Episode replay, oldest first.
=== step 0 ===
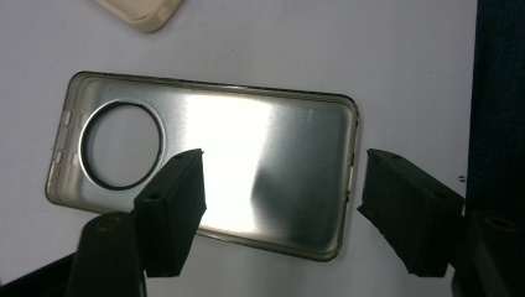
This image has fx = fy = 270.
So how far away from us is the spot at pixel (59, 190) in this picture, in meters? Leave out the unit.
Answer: 0.168
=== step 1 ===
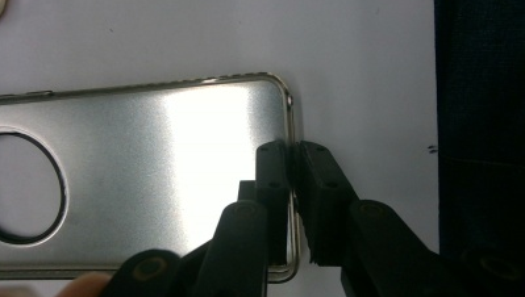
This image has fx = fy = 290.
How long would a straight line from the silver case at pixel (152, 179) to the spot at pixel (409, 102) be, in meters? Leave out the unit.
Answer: 0.107
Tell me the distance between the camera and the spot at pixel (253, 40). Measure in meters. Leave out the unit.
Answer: 0.108
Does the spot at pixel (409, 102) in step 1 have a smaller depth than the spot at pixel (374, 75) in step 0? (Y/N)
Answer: Y.
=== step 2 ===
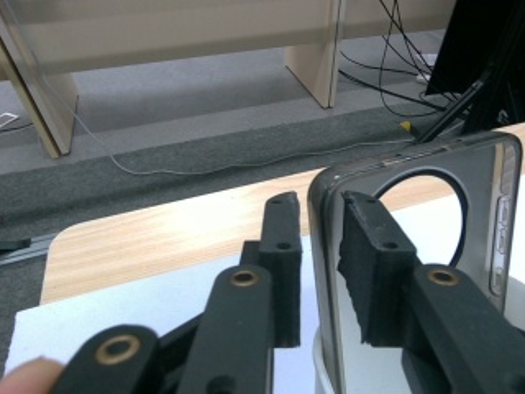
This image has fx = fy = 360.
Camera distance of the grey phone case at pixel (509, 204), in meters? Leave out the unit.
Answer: 0.121
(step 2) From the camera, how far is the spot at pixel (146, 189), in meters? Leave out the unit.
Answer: 1.374
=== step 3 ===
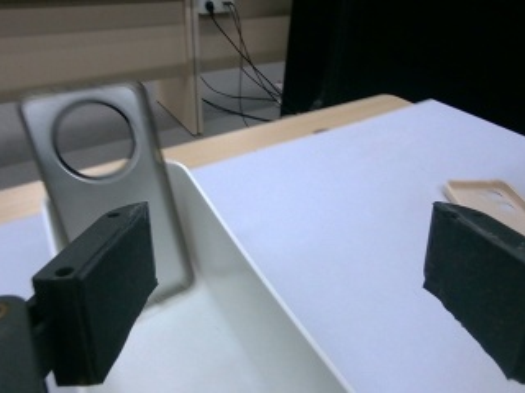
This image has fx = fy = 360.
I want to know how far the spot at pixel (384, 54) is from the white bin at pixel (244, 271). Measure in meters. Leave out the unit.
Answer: 1.364
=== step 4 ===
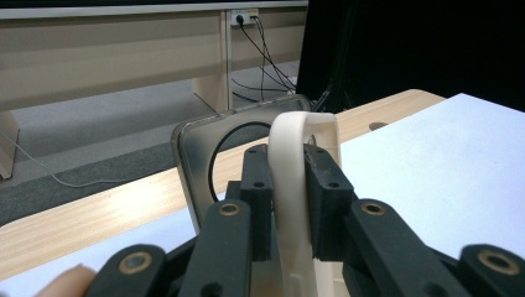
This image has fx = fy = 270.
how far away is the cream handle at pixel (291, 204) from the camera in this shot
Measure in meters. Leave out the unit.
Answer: 0.089
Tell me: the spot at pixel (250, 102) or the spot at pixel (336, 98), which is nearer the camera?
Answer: spot at pixel (336, 98)
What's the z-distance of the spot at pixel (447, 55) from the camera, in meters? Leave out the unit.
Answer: 1.039
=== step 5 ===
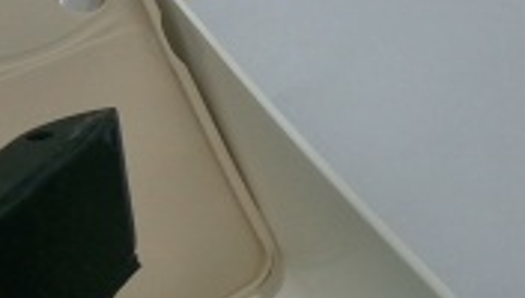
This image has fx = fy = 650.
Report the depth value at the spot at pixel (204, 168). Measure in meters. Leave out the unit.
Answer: 0.254
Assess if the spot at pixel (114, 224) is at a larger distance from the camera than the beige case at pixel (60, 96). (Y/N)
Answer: N.
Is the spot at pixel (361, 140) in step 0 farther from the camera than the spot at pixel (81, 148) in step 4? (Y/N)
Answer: N.
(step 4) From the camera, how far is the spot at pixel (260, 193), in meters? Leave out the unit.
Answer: 0.078
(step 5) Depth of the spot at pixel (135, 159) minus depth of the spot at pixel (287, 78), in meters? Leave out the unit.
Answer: -0.105
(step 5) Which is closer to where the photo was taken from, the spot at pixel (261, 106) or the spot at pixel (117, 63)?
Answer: spot at pixel (261, 106)
